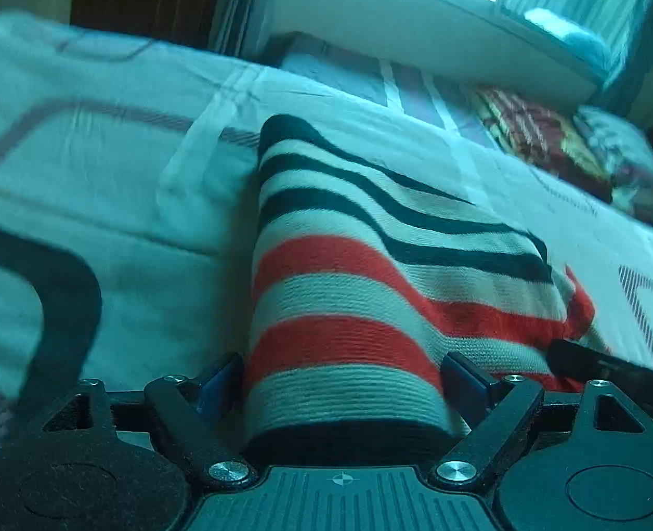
Seen from the camera, which is farther off, the point at (397, 325) or the red patterned pillow at (541, 135)? Return JSON.
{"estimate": "red patterned pillow at (541, 135)"}
How far does the knit garment at (369, 260) lie from the point of view of this shot? Answer in metres. Return JSON.
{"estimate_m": 0.136}
How far back from the lens is the bed sheet at (82, 197)? Answer in metres. Return JSON.
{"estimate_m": 0.187}
Taking depth into account, what's the distance between the red patterned pillow at (541, 135) and the knit garment at (369, 260)? Answer in metres. Return JSON.
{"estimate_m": 1.334}
Check: the point at (199, 438) nearer than 0.1 m to camera? Return JSON.
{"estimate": true}
Where along the depth axis is the point at (521, 63), counting from the camera? Answer in metres. Return JSON.
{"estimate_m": 1.516}
